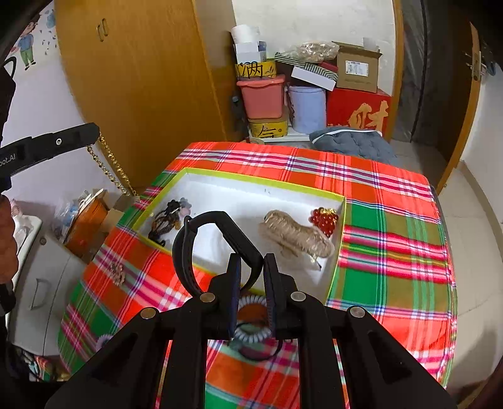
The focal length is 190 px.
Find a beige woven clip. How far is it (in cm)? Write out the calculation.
Location: (295, 236)
Edges: (263, 221), (332, 254)
Size in pixels = sqrt((332 - 263)^2 + (254 - 221)^2) = 76 px
Actual size ≈ 8.4 cm
Depth = focal length * actual size / size in pixels = 190 * 8.4 / 76 = 21.0 cm
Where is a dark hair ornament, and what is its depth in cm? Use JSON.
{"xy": [168, 220], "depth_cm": 28.6}
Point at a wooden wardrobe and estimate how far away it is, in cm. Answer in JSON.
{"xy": [141, 79], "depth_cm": 54.7}
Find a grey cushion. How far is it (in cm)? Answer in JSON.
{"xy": [352, 142], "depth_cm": 73.3}
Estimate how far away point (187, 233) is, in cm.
13.5
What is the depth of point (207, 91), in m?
0.597
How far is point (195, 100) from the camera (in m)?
0.630
